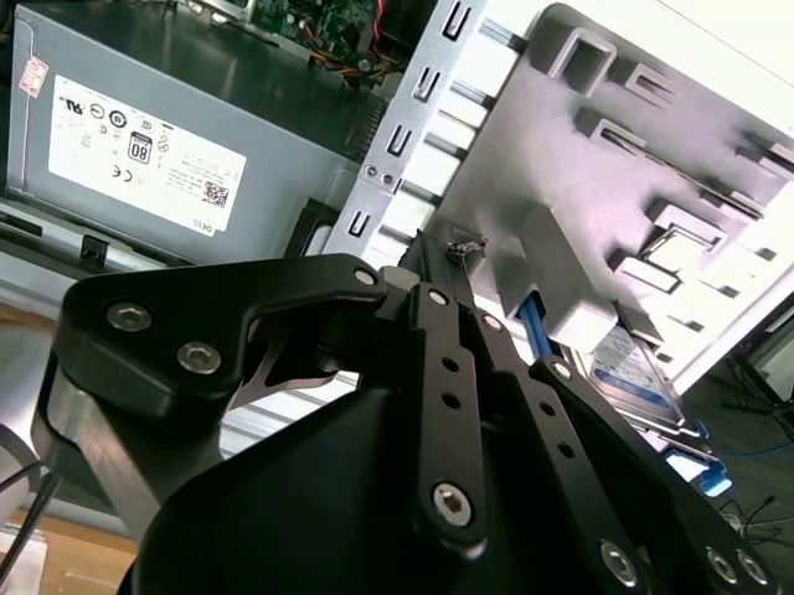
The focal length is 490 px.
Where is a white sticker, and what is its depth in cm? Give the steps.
Pixel: (114, 149)
Opposite edges: (52, 123), (233, 200)
Size in pixels = sqrt((233 - 52)^2 + (200 - 123)^2) = 197 px
Physical size: about 7.7 cm
Distance = focal length * physical size / size in pixels = 490 * 7.7 / 197 = 19.2 cm
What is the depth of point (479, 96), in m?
0.335
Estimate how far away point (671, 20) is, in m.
0.306
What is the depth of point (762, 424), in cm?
157.2
